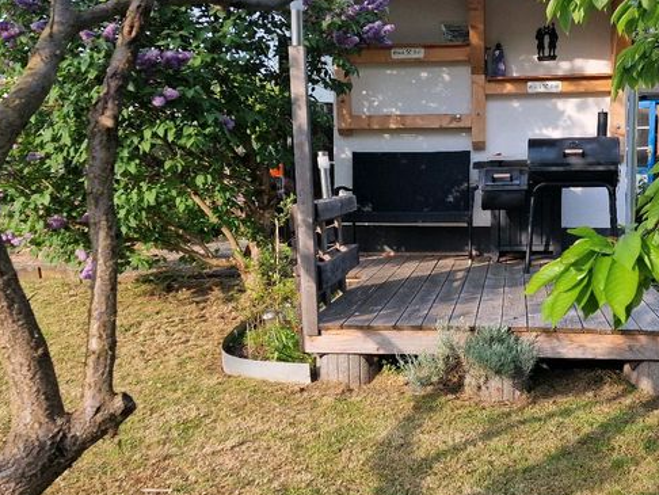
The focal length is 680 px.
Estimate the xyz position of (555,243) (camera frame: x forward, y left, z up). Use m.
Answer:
(6.37, -2.21, 0.04)

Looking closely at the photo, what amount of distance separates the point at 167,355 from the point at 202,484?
7.40 feet

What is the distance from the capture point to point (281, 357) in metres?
4.81

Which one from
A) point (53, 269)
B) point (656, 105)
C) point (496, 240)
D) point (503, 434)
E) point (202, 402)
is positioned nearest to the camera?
point (503, 434)

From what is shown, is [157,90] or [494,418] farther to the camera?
[157,90]

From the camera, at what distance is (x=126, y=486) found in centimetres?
337

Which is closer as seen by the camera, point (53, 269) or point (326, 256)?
point (326, 256)

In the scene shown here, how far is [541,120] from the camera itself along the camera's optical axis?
22.7 feet

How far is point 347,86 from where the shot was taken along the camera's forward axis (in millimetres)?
6374

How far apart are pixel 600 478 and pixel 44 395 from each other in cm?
245

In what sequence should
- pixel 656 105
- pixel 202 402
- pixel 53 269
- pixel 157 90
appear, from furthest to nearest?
pixel 656 105 > pixel 53 269 > pixel 157 90 > pixel 202 402

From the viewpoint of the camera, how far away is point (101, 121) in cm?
183

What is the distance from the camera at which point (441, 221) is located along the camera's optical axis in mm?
6858

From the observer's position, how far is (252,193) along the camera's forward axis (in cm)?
608

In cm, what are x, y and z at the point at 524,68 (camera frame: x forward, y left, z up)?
(708, -210, 193)

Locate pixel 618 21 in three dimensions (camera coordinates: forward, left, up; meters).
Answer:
(2.20, -0.99, 0.78)

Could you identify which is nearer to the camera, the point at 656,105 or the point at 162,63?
the point at 162,63

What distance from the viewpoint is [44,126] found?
5727 mm

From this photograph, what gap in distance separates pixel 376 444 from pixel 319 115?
3.67 m

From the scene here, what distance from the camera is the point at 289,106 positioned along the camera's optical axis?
5.99 metres

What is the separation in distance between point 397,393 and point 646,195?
343cm

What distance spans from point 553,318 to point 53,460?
1.37m

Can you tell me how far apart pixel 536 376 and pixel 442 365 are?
2.47 ft
